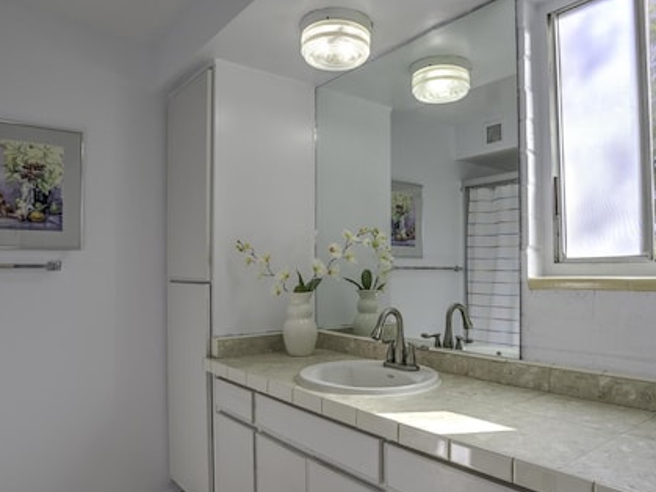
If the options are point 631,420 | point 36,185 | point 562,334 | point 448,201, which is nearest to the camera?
point 631,420

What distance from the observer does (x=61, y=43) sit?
242 centimetres

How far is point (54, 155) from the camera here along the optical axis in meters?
2.36

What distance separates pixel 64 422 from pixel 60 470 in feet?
0.73

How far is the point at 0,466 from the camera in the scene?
2171 mm

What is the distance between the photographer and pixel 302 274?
2465 millimetres

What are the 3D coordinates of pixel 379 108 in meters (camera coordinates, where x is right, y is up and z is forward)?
(0.24, 0.62, 2.29)

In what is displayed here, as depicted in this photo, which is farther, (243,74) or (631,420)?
(243,74)

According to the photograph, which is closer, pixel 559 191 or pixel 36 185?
pixel 559 191

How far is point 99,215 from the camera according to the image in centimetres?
247

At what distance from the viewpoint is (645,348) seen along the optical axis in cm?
129

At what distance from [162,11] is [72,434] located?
201cm

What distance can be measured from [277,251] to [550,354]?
4.36ft

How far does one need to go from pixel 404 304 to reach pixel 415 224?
34 cm

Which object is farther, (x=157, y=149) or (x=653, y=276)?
(x=157, y=149)

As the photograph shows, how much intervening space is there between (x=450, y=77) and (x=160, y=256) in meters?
1.70

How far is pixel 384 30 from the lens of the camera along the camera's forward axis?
76.5 inches

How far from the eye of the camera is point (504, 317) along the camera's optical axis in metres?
1.65

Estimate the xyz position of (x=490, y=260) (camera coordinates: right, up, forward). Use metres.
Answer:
(0.57, -0.05, 1.72)

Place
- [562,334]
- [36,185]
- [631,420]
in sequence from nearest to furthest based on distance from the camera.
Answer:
[631,420] → [562,334] → [36,185]

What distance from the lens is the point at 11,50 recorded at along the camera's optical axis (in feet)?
7.54

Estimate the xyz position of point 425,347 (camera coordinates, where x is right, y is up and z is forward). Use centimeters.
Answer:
(37, -39, 187)

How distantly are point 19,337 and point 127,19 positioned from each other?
154cm
